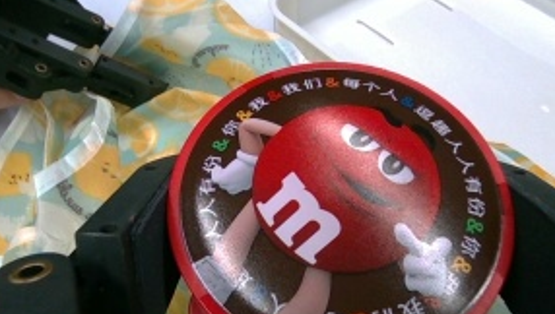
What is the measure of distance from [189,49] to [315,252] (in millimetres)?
174

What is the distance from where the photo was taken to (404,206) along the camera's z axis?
8.4cm

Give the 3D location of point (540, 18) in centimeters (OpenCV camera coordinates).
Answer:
(19.2, -10.1, 30.3)

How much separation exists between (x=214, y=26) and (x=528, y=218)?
183 mm

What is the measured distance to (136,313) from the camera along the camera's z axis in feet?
0.243

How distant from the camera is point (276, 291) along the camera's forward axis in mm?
76

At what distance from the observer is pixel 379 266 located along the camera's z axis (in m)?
0.077

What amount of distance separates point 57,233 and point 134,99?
108 millimetres

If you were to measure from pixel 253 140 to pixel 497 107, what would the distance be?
8.45 inches

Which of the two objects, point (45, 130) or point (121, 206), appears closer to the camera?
point (121, 206)

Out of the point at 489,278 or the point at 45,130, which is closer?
the point at 489,278

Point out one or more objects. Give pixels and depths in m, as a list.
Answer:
- round red tin (338,216): 0.083 m

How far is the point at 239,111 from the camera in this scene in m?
0.097

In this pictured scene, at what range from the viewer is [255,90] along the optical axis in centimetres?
10.0

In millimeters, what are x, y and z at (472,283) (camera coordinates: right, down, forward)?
(36, 23, 75)

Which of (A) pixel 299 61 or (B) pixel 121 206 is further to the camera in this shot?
(A) pixel 299 61

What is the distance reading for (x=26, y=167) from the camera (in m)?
0.214

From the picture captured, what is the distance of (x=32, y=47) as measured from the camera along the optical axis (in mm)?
204
